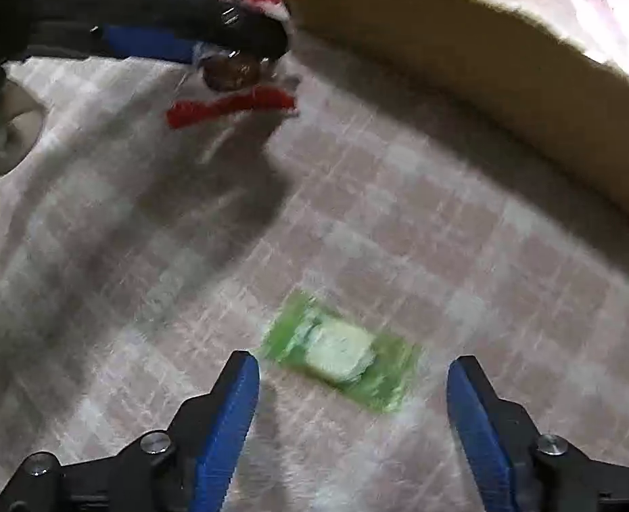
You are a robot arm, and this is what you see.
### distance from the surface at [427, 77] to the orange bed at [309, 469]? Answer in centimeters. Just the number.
orange bed not found

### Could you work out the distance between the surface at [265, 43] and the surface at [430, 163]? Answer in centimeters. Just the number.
8.0

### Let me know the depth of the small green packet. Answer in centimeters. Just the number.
13.5

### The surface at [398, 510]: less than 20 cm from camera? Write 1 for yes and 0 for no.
1

